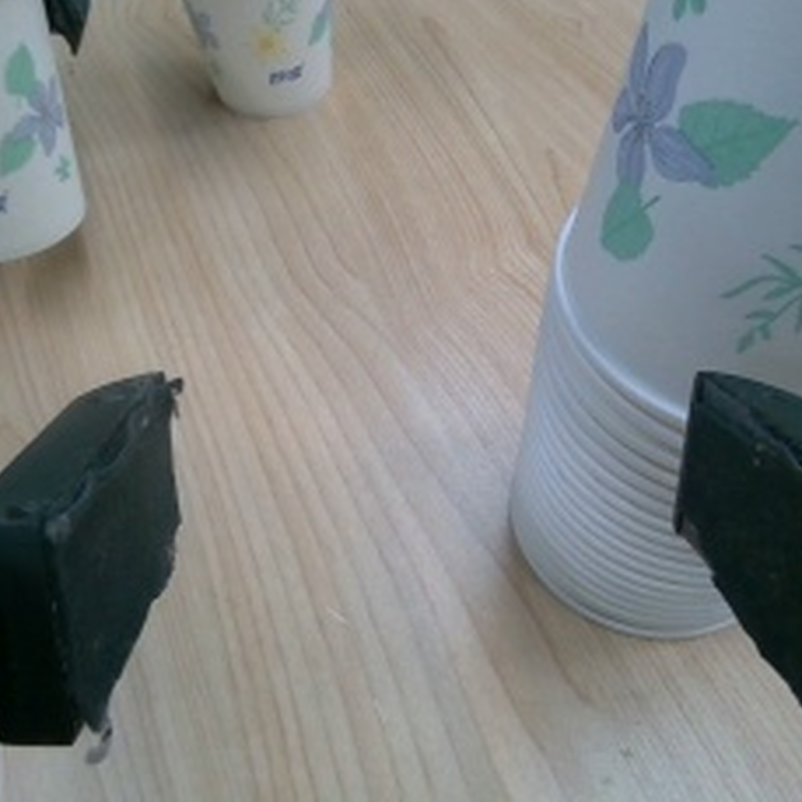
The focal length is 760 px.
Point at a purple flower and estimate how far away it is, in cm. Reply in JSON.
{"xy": [642, 106], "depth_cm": 10.4}
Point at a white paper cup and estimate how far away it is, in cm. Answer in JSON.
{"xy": [257, 5], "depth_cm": 28.9}
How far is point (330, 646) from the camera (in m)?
0.199
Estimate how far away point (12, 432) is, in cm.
24.6
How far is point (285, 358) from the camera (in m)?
0.255
